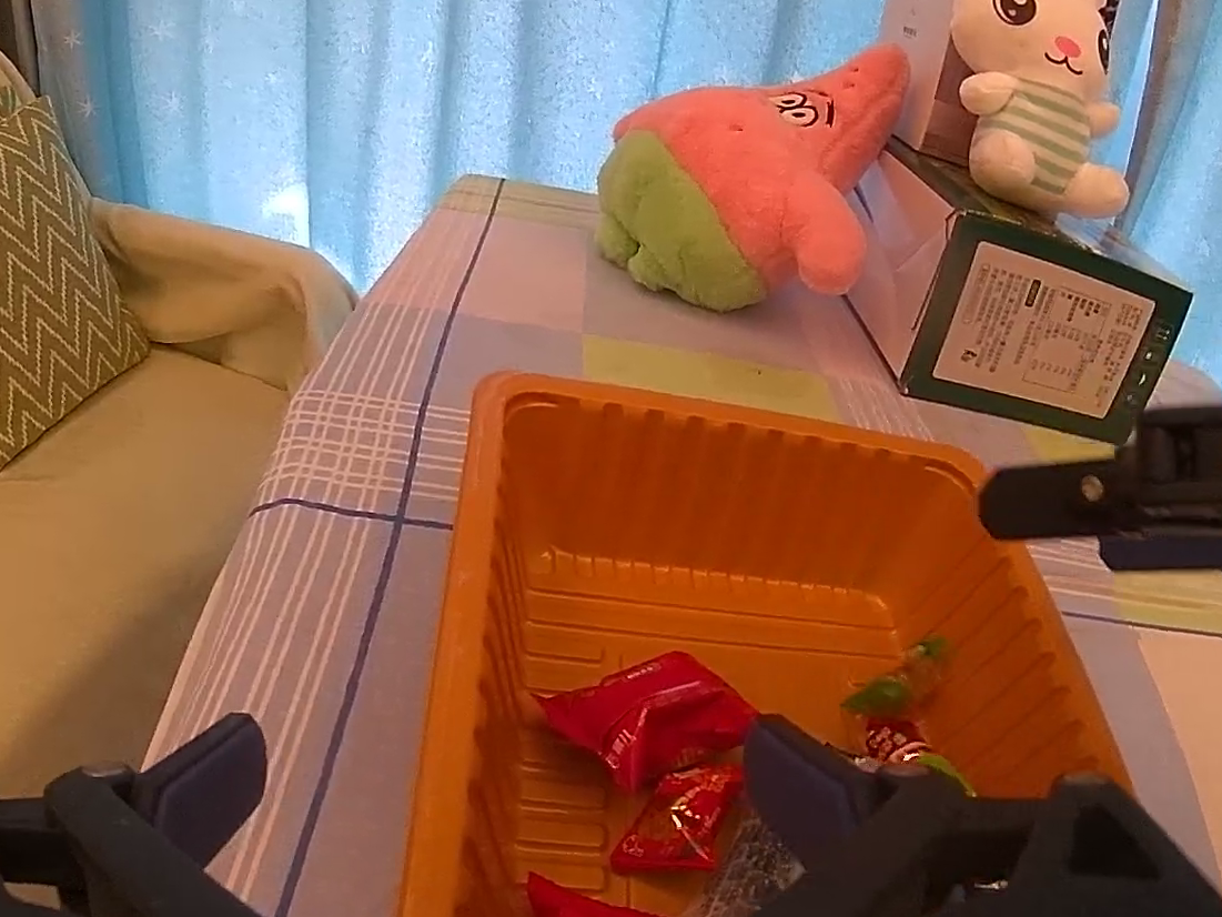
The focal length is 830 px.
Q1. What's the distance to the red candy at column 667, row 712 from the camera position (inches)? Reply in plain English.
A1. The distance between the lens and the red candy at column 667, row 712 is 9.7 in.

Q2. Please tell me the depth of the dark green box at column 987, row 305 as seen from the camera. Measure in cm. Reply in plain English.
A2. The dark green box at column 987, row 305 sits 42.8 cm from the camera.

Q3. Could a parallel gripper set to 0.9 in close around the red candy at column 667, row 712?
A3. No

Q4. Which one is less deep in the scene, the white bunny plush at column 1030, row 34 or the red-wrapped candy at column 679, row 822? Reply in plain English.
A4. Comparing the white bunny plush at column 1030, row 34 with the red-wrapped candy at column 679, row 822, the nearer to the camera is the red-wrapped candy.

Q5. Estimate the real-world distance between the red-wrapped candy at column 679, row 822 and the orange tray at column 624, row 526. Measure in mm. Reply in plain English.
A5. The orange tray at column 624, row 526 lies at a distance from the red-wrapped candy at column 679, row 822 of about 132 mm.

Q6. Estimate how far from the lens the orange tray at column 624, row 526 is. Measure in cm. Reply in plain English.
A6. The orange tray at column 624, row 526 appears at a camera distance of 32.8 cm.

